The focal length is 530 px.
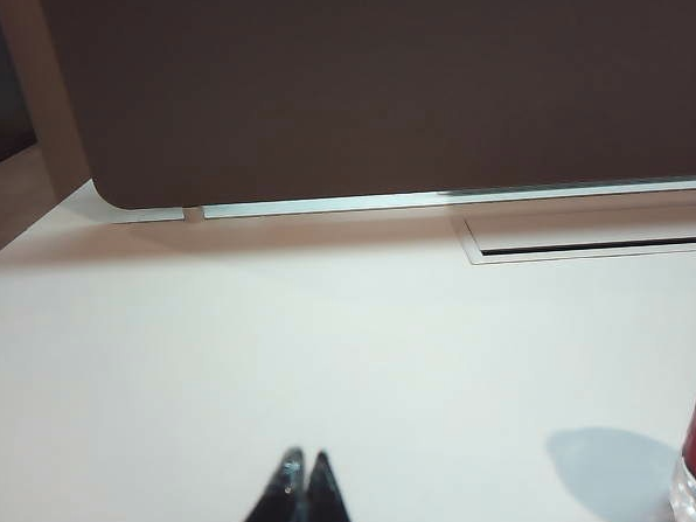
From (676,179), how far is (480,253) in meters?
0.304

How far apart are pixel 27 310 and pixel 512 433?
42.8cm

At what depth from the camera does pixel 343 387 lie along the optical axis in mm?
364

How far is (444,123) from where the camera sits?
58.5 centimetres

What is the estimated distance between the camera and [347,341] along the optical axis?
41.0 centimetres

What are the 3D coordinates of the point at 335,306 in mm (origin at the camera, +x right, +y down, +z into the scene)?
(-11, 39, 457)

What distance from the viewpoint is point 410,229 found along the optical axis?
0.589 m

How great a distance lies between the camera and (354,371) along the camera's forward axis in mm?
377

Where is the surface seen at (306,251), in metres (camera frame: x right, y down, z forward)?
(-0.044, -0.010, 0.557)

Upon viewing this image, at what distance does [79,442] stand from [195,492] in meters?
0.094

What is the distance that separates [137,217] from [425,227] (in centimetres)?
36.3

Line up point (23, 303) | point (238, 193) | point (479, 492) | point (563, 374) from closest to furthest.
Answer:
point (479, 492)
point (563, 374)
point (23, 303)
point (238, 193)

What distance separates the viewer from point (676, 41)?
0.537m

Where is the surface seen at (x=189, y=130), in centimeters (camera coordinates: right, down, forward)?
(-17.4, -14.4, 59.0)

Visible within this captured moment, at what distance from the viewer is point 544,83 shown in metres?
0.561

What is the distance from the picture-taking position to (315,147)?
60.1 centimetres

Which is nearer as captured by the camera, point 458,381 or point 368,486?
point 368,486

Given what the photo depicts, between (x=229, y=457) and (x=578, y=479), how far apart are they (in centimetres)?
19.7

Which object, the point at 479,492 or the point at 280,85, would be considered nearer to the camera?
the point at 479,492

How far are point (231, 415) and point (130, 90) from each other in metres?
0.388

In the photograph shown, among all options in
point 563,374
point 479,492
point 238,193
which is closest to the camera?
point 479,492

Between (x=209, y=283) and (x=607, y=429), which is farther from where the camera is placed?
(x=209, y=283)

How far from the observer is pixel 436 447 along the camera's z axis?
0.311 meters
